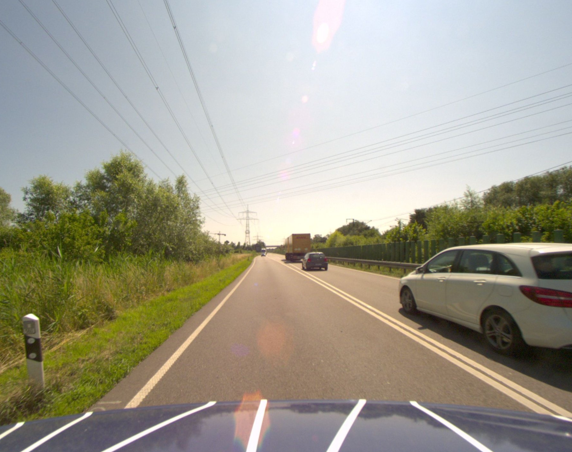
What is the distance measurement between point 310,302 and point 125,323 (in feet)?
17.5

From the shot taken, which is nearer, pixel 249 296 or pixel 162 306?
pixel 162 306

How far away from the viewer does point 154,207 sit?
663 inches

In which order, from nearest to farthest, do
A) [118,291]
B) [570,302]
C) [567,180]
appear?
[570,302], [118,291], [567,180]

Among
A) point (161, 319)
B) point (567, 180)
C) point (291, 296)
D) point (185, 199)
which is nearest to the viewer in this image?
point (161, 319)

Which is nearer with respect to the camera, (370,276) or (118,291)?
(118,291)

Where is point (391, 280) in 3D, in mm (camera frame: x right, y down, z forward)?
(5261, 2831, 14987)

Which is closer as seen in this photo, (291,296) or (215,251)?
(291,296)

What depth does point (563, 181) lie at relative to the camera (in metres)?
53.2

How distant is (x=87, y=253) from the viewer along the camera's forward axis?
1111 centimetres

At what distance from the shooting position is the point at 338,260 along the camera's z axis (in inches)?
1259

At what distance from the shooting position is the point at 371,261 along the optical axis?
22.8m

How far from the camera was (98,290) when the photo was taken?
21.3 feet

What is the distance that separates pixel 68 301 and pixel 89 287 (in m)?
2.42

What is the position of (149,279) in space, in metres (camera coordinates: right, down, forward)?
(-5.10, 1.99, 10.29)

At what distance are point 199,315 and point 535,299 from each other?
6.79 metres

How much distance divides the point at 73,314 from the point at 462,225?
58.7 ft

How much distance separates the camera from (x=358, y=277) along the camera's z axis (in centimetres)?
1707

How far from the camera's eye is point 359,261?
966 inches

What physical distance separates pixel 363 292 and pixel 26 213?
633 inches

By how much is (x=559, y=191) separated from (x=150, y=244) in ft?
211

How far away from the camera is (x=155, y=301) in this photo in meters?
9.23

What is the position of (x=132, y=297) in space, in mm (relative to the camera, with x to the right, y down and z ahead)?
(-4758, 2216, 8457)
